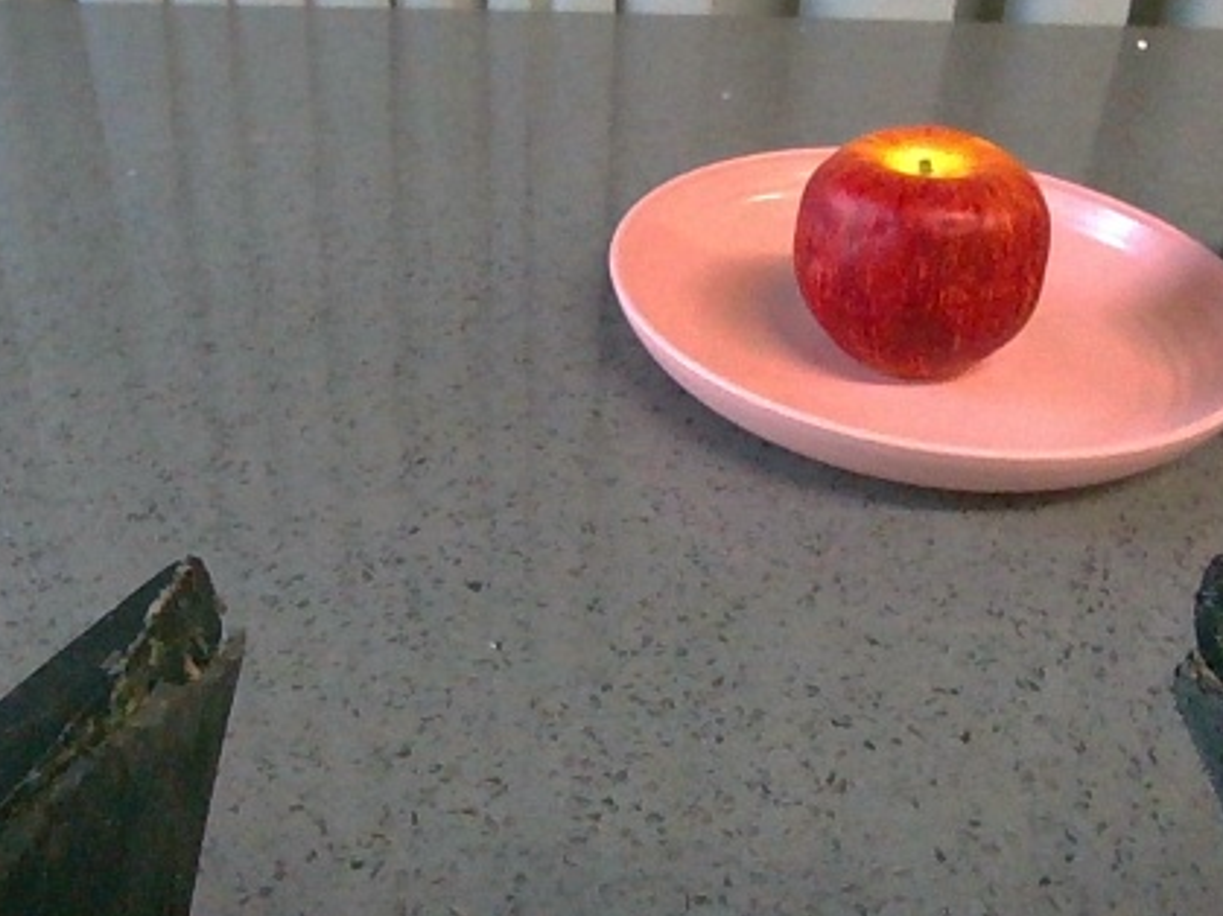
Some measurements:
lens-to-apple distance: 308 mm
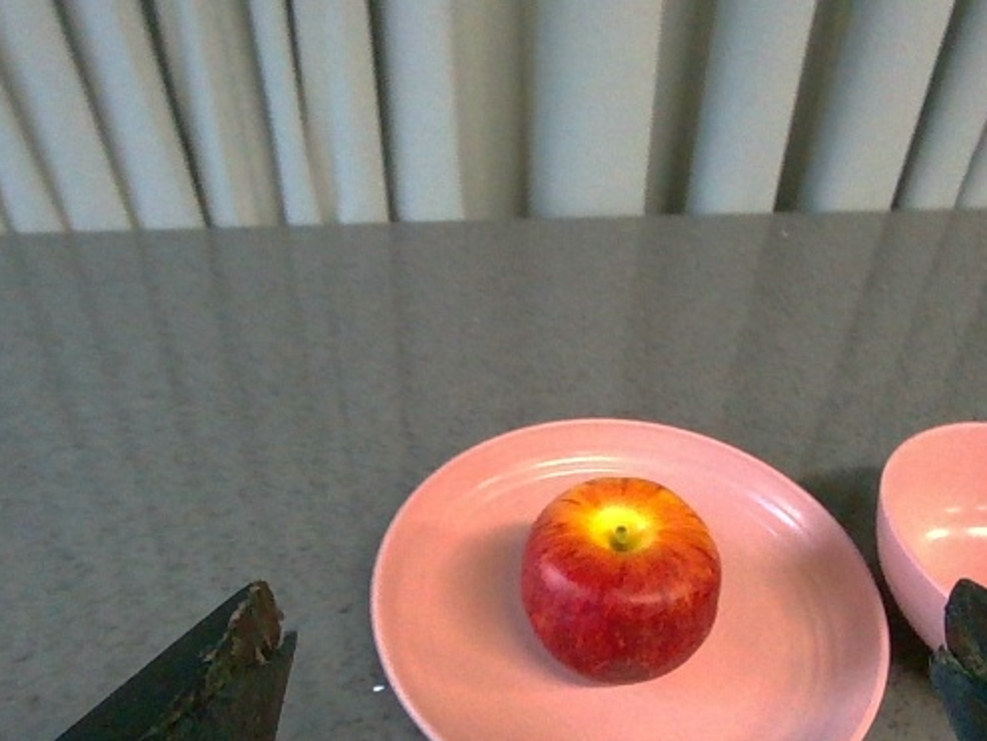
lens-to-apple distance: 258 mm
